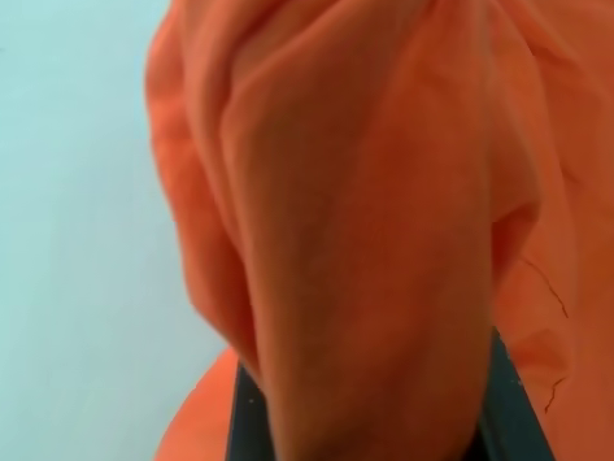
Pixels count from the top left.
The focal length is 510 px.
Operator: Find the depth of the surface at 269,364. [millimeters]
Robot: 72
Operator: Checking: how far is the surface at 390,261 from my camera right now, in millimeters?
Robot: 70
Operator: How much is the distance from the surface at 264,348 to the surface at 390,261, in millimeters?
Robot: 21
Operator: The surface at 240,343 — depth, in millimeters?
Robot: 78
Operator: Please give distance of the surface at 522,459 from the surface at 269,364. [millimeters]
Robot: 35
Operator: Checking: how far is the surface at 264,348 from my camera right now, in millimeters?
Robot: 72
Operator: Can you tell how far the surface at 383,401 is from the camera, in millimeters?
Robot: 71
